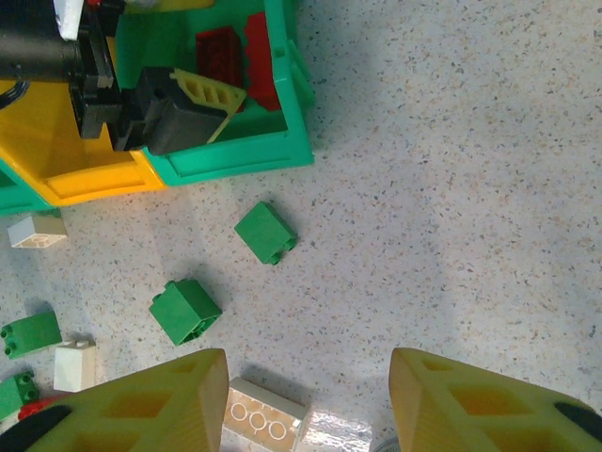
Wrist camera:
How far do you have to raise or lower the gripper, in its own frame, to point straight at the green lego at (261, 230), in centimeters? down by 5.3
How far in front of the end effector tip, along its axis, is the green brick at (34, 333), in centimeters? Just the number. 19.1
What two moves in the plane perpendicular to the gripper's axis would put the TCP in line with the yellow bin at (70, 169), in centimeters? left by 21.3, down by 2.5
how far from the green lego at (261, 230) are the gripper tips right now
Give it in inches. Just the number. 7.7
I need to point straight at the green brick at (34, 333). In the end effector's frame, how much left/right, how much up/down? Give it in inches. left by 9.9, down by 6.5
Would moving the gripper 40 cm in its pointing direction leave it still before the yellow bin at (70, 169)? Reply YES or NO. NO
